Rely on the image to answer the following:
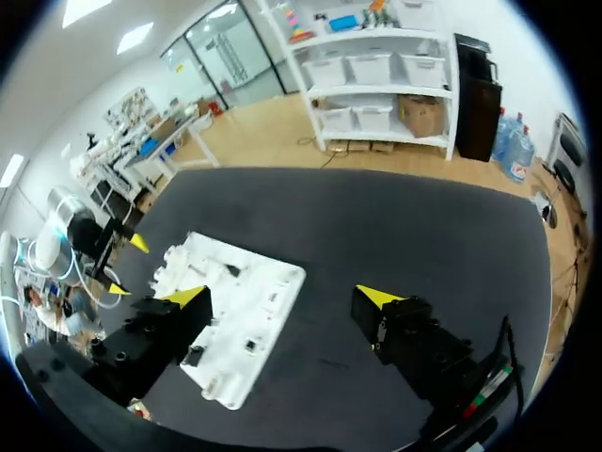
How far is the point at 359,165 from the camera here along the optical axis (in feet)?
4.517

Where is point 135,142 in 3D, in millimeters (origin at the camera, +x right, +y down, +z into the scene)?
(-2759, -1395, 2552)

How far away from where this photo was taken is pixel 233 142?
238.0 cm

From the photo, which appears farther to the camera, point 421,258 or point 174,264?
point 174,264

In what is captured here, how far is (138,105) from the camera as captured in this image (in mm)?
2620

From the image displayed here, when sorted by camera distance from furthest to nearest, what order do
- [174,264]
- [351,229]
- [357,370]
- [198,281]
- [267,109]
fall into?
[267,109] > [174,264] > [198,281] > [351,229] > [357,370]

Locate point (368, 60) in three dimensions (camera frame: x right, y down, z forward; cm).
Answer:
(47.0, -96.9, 84.4)

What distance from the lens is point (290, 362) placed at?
0.214 metres

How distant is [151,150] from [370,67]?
6.020 feet

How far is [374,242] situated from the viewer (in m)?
0.275

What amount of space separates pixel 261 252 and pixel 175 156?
367.7 cm

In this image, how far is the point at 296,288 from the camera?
0.270 m

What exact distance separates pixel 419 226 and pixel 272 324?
0.853 ft

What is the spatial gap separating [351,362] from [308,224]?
22.6 centimetres

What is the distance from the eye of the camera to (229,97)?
317.9 cm

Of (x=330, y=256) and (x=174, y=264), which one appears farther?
(x=174, y=264)

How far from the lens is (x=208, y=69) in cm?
264.7

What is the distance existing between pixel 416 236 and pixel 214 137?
324.1 cm

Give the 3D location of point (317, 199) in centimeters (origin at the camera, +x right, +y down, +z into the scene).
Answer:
(5.0, -4.0, 36.5)

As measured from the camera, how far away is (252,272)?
31.1 centimetres

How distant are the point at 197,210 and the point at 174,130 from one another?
151.3cm

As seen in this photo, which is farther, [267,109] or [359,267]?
[267,109]

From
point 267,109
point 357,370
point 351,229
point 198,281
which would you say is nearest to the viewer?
point 357,370
